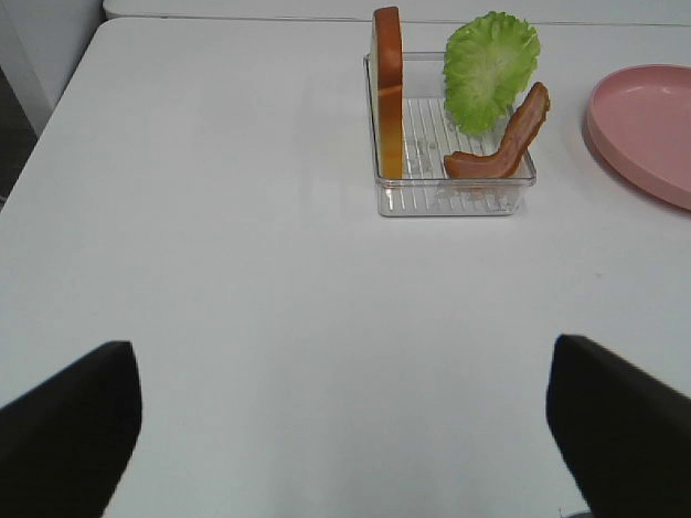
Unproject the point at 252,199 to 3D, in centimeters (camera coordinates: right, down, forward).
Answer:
(-8.4, -5.4, 49.0)

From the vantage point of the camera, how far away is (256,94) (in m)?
0.583

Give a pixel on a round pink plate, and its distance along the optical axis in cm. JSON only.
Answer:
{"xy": [655, 137], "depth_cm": 54.8}

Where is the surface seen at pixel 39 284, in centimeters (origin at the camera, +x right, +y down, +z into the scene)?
(-23.8, 1.9, 42.7)

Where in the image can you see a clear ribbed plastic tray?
(456, 201)

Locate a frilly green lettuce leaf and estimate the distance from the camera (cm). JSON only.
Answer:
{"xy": [489, 70], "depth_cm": 53.5}

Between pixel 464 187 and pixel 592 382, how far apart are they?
359mm

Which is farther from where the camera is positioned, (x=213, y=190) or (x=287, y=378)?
(x=213, y=190)

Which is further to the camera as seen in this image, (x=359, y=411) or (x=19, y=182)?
(x=19, y=182)

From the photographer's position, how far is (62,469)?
0.300 ft

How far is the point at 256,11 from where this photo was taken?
26.93 inches

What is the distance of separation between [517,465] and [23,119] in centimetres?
57.4

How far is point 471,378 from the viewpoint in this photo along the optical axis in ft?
1.278

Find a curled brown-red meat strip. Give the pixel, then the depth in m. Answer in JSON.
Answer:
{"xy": [506, 141], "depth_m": 0.497}

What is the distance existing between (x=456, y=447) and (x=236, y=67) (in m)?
0.465

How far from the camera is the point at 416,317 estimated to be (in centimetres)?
41.9

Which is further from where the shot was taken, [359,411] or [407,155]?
[407,155]

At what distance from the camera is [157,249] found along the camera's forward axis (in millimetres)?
452

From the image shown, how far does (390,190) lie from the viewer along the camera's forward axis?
1.500ft

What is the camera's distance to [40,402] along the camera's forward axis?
0.297ft

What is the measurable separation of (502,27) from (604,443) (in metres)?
0.491
